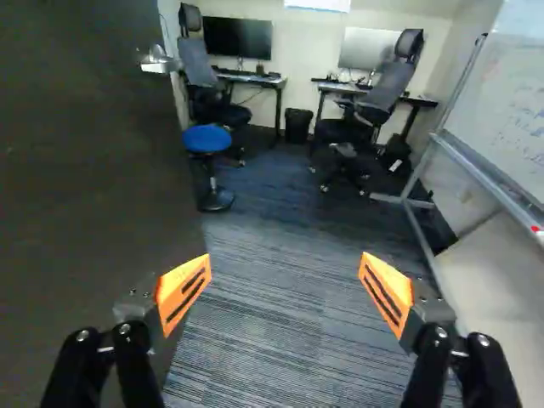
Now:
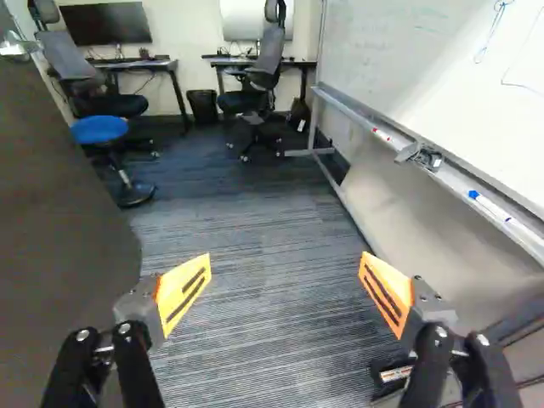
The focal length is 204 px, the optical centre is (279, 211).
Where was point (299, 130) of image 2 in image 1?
[391, 170]
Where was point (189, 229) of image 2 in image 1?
[253, 253]
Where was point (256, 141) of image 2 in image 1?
[341, 172]
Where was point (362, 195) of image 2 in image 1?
[469, 286]
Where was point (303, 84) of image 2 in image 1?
[410, 122]
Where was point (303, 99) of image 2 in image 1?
[404, 136]
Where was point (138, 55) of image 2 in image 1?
[254, 70]
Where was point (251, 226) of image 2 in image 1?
[316, 273]
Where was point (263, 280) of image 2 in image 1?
[317, 351]
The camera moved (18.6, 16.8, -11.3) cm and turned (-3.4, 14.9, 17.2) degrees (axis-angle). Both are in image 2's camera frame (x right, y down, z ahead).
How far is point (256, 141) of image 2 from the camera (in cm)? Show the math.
In image 1: (341, 172)
Lens distortion: small
Without the rotation = (341, 172) rotated by (3.4, -14.9, -17.2) degrees = (272, 153)
Shift in x = 272 − 256 = 16 px
Pixels from centre = 272 − 279 = -7 px
Depth = (focal length × move right − pixels from centre × move ahead) ÷ shift = (204 × 18.6 − (-7) × (-11.3)) ÷ 16 = (3794.4 − 79.1) ÷ 16 = 3715.3 ÷ 16 = 232.2 cm
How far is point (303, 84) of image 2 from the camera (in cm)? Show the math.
In image 1: (410, 122)
Lens distortion: small
Without the rotation = (410, 122) rotated by (3.4, -14.9, -17.2) degrees = (318, 92)
Shift in x = 318 − 303 = 15 px
Pixels from centre = 318 − 279 = 39 px
Depth = (focal length × move right − pixels from centre × move ahead) ÷ shift = (204 × 18.6 − 39 × (-11.3)) ÷ 15 = (3794.4 − (-440.7)) ÷ 15 = 4235.1 ÷ 15 = 282.3 cm
